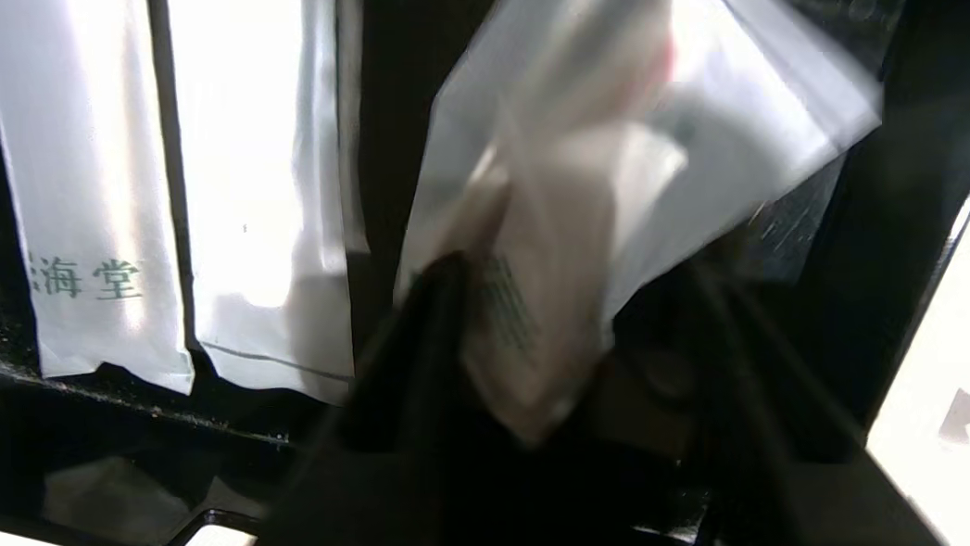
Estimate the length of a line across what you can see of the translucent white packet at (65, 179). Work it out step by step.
Physical size ≈ 3.3 cm
Edge pixels: (10, 186), (163, 167)
Size in pixels = sqrt((163 - 10)^2 + (186 - 167)^2) = 154 px
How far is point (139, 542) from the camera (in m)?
0.12
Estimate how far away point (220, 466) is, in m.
0.15
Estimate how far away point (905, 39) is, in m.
0.12
